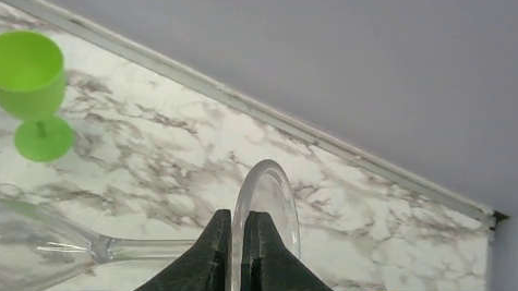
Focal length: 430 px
Let's figure out how wide the green goblet is.
(A) 29 millimeters
(B) 46 millimeters
(C) 18 millimeters
(D) 74 millimeters
=> (D)
